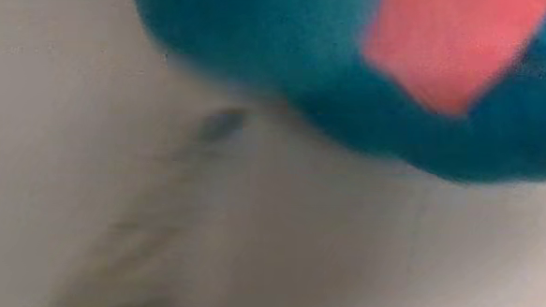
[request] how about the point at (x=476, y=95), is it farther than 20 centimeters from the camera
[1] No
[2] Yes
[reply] 1
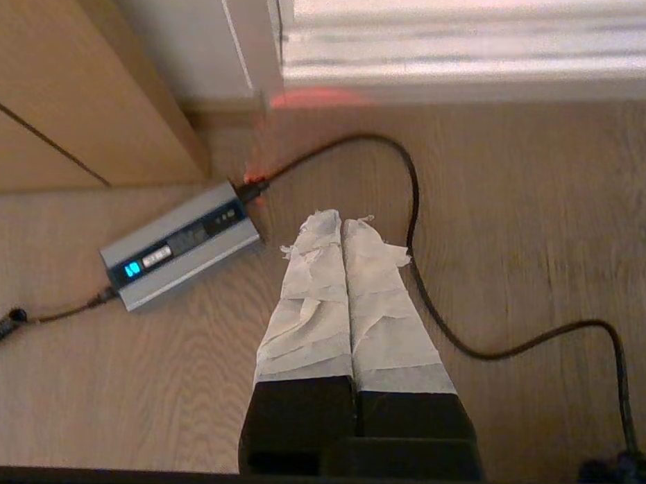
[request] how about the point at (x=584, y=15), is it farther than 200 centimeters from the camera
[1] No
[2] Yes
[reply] 1
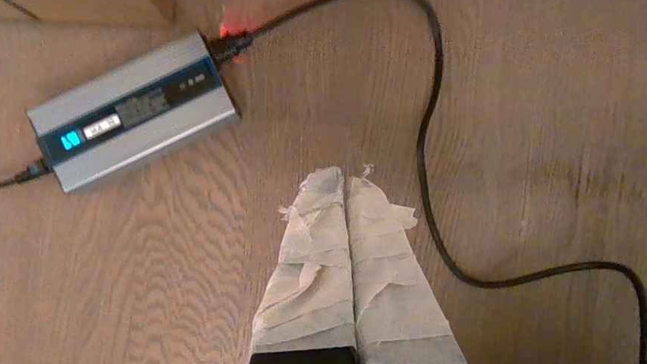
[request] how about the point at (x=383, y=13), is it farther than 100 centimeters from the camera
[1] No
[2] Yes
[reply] 1
